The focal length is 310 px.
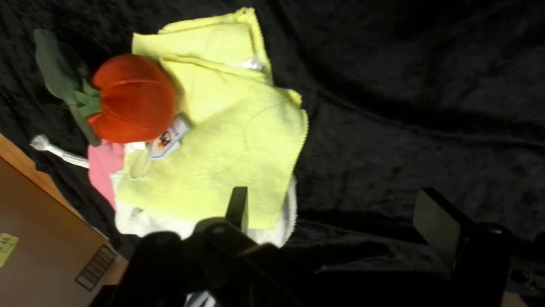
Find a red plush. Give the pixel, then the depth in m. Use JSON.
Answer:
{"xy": [133, 100], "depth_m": 0.261}

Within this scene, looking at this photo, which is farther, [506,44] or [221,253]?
[506,44]

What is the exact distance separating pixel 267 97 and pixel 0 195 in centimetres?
50.0

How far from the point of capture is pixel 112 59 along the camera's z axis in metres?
0.273

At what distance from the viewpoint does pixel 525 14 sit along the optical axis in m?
0.211

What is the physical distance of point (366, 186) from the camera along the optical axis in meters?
0.344

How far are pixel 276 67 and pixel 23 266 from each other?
1.703ft

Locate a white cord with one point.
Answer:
(64, 154)

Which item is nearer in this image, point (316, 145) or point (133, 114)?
point (133, 114)

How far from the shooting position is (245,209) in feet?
0.456

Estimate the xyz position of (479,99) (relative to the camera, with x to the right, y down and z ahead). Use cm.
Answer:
(16.6, -4.6, 25.3)

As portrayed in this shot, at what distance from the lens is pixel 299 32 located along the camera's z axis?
0.851 ft

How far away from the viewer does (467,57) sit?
23.7 cm

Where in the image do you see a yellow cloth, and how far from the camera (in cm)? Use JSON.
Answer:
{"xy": [221, 145], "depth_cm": 28.4}

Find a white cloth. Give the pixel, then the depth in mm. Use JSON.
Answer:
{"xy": [153, 221], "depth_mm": 344}

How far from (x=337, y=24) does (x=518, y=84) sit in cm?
14.6

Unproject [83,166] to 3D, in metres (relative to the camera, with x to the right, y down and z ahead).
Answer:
(-0.279, 0.017, 0.456)

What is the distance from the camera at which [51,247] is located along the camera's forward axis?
53.2 cm

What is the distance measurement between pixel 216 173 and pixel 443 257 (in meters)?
0.202

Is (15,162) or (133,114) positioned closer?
(133,114)

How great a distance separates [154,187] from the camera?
302 mm
